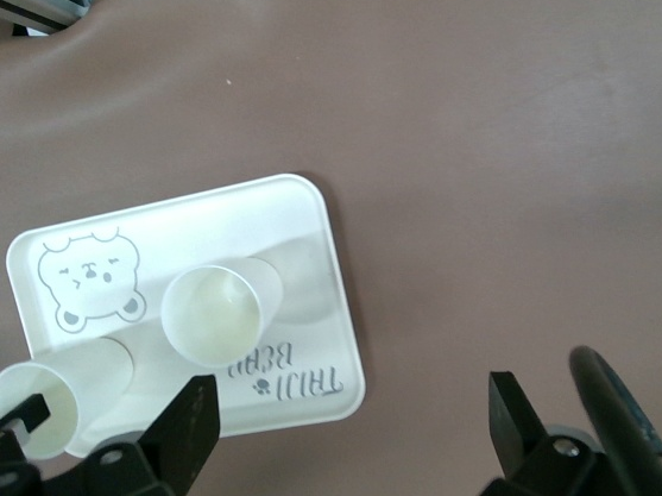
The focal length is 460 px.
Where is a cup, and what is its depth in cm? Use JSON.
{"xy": [220, 306], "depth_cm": 40.7}
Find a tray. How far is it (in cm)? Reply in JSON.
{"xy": [302, 377], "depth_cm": 41.4}
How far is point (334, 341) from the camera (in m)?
0.41
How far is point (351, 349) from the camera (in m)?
0.41
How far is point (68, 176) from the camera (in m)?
0.42
